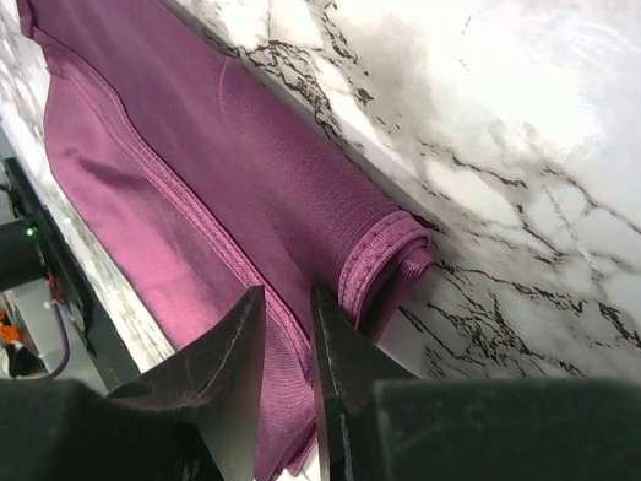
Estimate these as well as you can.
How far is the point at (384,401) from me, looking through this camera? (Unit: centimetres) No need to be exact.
It's roughly 4 centimetres from the lens.
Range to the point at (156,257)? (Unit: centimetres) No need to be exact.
Roughly 24 centimetres from the viewpoint.
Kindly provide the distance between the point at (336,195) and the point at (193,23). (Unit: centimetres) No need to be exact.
approx 9 centimetres
